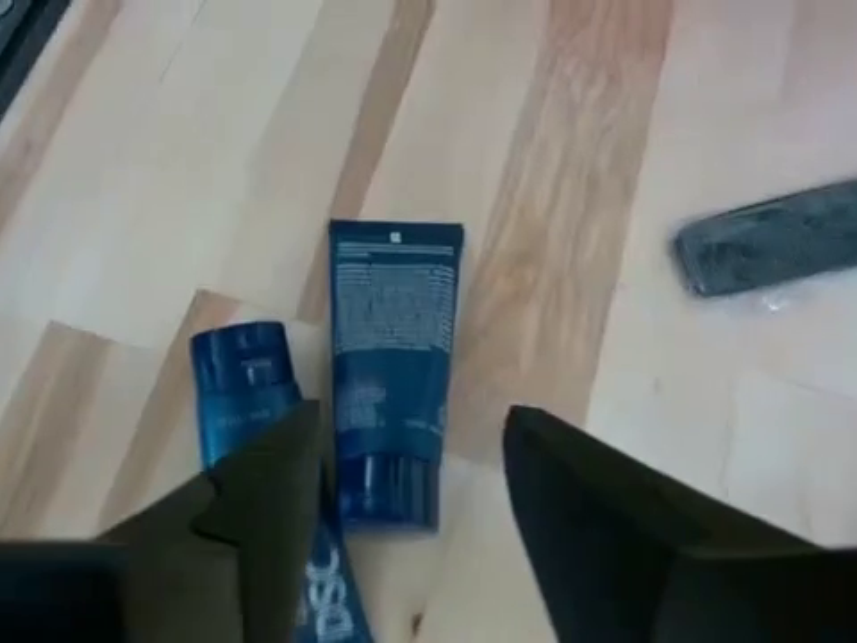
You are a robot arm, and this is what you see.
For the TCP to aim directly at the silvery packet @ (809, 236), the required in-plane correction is 14.3 cm to the right and 1.5 cm up.
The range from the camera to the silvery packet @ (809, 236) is 19.6 cm.
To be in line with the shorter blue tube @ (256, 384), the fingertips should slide 3.9 cm to the left.
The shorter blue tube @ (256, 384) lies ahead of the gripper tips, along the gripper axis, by 4.9 cm.
